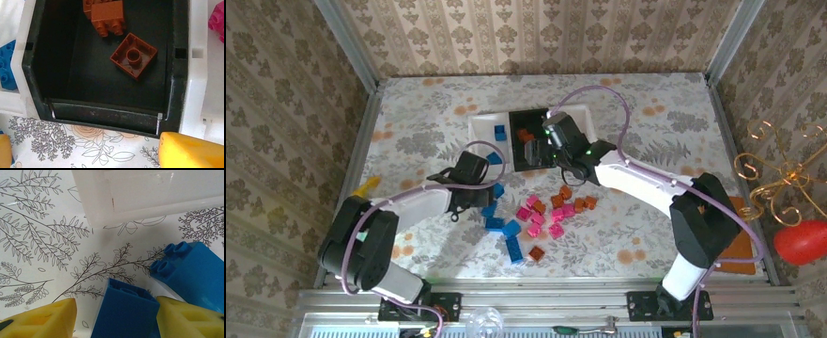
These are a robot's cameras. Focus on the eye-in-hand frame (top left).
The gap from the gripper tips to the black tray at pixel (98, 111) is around ninety-six millimetres.
